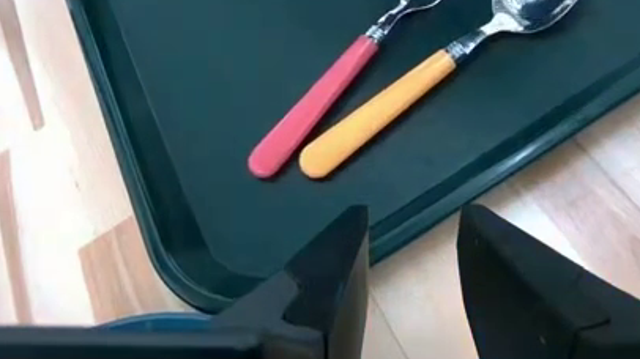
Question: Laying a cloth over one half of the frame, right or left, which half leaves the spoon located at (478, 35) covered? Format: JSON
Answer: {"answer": "right"}

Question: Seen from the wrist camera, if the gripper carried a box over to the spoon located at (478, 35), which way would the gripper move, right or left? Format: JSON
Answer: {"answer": "right"}

